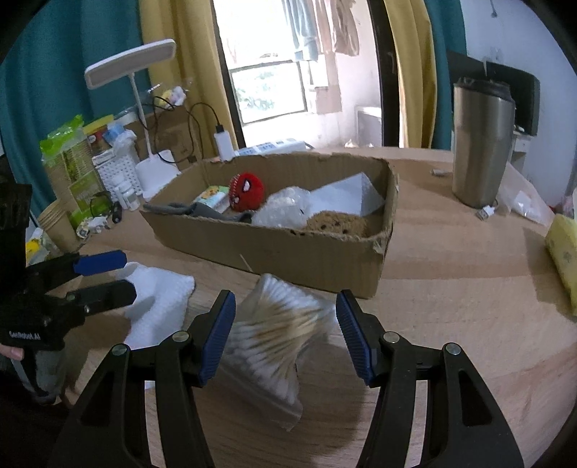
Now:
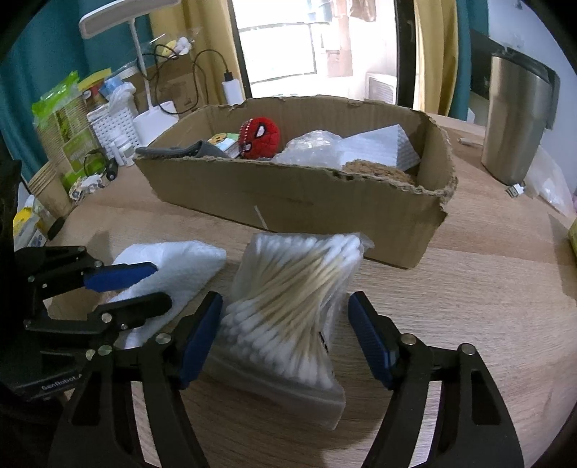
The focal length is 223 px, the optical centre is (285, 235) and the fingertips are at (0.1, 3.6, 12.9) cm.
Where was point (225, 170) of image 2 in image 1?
[215, 228]
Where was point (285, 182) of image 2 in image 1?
[259, 238]
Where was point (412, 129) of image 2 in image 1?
[375, 174]
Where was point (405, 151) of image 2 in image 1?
[370, 195]
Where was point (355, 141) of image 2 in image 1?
[325, 191]
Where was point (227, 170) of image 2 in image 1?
[216, 228]
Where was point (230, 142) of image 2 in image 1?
[221, 195]
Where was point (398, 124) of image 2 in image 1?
[362, 172]
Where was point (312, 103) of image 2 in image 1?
[290, 160]
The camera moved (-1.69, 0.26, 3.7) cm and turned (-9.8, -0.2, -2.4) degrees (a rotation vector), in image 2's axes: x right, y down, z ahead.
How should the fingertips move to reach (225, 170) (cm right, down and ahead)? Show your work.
Same point in image 1: (215, 228)
Lens distortion: too large to triangulate
Depth ≈ 12.5 cm
Right of the camera ≈ -3.6 cm
Down from the camera ≈ -3.9 cm
Offset = (right, down, depth) - fingertips = (-3.6, -3.9, 12.5) - (0.1, 3.6, 12.9) = (-3.7, -7.5, -0.4) cm
Would the fingertips close on that exact spot? no
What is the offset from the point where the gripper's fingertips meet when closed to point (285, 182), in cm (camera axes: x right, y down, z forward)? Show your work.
Same point in image 1: (259, 238)
Lens distortion: small
Corrected for the turn = (259, 238) rotated by (9.8, 0.2, 2.4) degrees = (260, 198)
Shift in x = 260 - 285 = -25 px
Pixels from centre = 260 - 285 = -25 px
Depth = (focal length * move right - pixels from centre * move ahead) / shift = (223 * (-1.69) - (-25) * 3.7) / (-25) = (-376.87 - (-92.5)) / (-25) = -284.37 / (-25) = 11.4 cm
Right of the camera = (x - centre x) * depth / focal length = (285 - 285) * 11.4 / 223 = 0.0 cm
Down from the camera = (y - centre y) * depth / focal length = (182 - 235) * 11.4 / 223 = -2.7 cm
Offset = (right, down, depth) - fingertips = (0.0, -2.7, 11.4) - (0.1, 3.6, 12.9) = (-0.1, -6.3, -1.5) cm
Would the fingertips close on that exact spot? no
